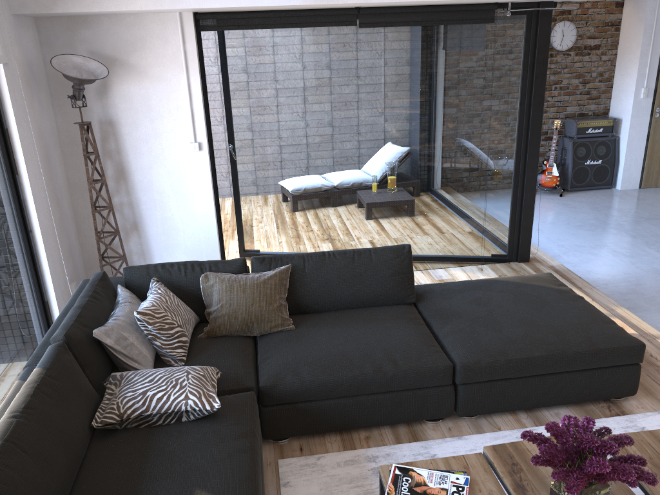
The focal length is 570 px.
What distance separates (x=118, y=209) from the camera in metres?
4.15

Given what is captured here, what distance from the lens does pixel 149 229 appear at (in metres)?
4.23

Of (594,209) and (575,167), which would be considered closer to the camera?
(594,209)

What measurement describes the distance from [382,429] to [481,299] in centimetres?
102

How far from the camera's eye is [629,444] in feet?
6.22

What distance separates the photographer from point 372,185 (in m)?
4.90

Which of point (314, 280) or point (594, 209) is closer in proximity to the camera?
point (314, 280)

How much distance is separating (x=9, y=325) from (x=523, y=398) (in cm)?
276

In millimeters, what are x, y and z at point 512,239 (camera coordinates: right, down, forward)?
(1548, -143, 4859)

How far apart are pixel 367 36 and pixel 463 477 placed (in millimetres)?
3501

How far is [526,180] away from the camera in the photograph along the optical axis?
15.2ft

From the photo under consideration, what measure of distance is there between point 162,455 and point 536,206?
6.07 m

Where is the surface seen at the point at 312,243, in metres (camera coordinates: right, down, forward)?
(-0.16, -0.11, 5.17)

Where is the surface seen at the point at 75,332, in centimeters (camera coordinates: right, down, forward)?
(-113, 34, 253)

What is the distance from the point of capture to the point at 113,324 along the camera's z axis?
268cm

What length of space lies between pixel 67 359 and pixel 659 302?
4.29 m

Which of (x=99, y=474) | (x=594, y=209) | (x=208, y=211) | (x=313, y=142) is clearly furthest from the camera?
(x=594, y=209)

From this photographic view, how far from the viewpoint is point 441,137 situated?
467 cm

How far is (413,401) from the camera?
2818mm

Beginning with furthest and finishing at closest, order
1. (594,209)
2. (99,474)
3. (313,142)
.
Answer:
(594,209), (313,142), (99,474)

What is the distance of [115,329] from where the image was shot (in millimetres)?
2658

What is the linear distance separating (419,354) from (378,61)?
8.67ft

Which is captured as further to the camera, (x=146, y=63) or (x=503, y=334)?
(x=146, y=63)
